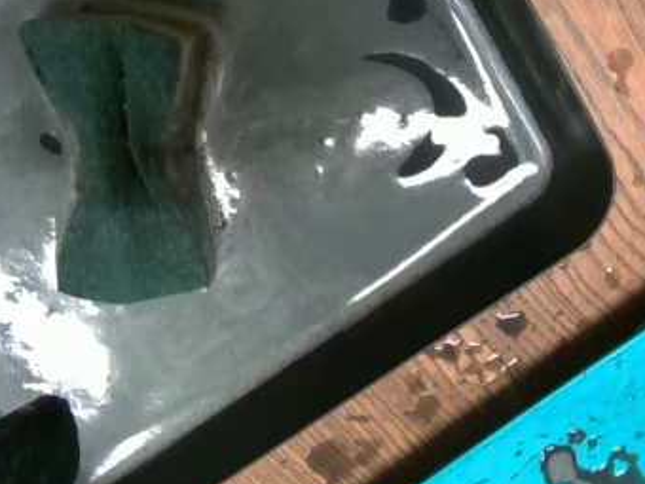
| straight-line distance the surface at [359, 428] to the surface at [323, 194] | 4 inches. |
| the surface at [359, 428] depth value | 11 inches. |
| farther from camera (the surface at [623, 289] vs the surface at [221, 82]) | The surface at [623, 289]. |
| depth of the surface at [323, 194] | 9 inches. |
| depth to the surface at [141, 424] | 10 inches. |
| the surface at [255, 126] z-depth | 9 inches. |
